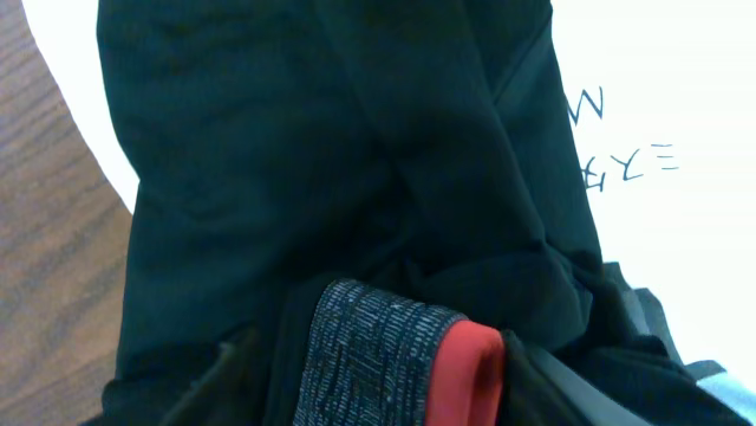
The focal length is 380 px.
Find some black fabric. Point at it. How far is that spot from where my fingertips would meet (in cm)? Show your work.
Where the fingertips would meet: pixel (373, 352), depth ≈ 9.5 cm
Black fabric: pixel (343, 129), depth ≈ 12.9 cm
Forward = object depth - fingertip depth = 12.9 - 9.5 = 3.4 cm
Right of the fingertips ≈ -1.0 cm
Down from the fingertips ≈ -6.2 cm
Total distance = √(forward² + right² + down²) = √(3.4² + (-1.0)² + (-6.2)²) = 7.1 cm
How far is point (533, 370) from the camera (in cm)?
6.7
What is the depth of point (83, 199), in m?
0.150
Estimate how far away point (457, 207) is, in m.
0.117
